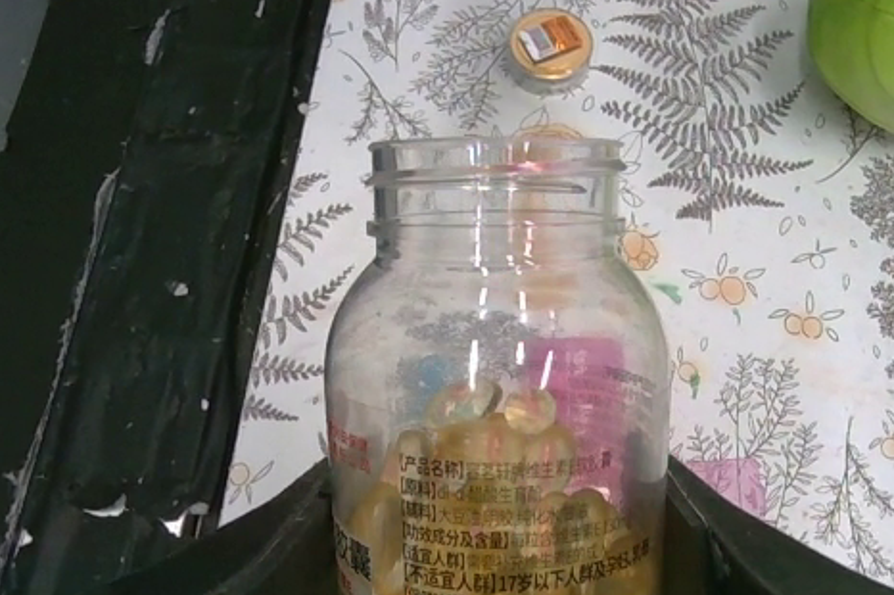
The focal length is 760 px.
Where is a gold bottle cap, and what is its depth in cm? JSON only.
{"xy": [551, 39], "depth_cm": 34.2}
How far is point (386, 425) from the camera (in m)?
0.099
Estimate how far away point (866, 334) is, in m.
0.318
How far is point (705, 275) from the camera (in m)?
0.324
